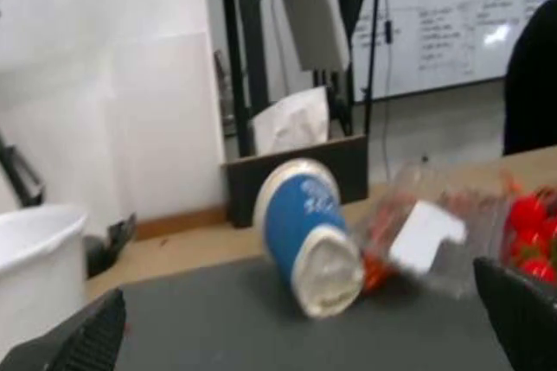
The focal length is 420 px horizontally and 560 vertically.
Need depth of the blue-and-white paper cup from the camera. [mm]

351 millimetres or so.

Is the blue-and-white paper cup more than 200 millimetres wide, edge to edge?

No

